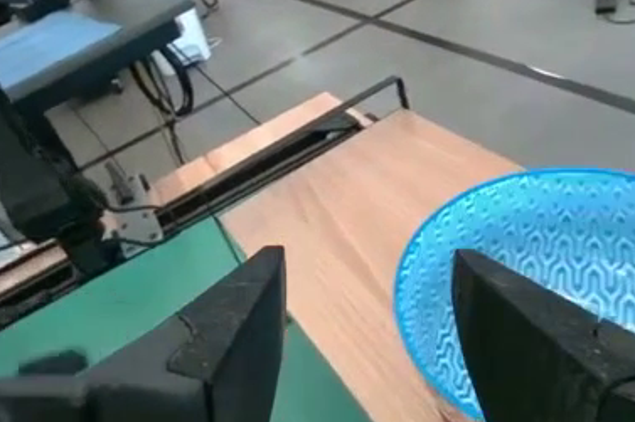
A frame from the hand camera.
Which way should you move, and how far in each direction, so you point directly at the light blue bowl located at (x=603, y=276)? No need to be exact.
About 10 cm to the right and 5 cm down.
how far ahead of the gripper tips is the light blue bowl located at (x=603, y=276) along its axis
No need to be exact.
Looks like 9 cm.
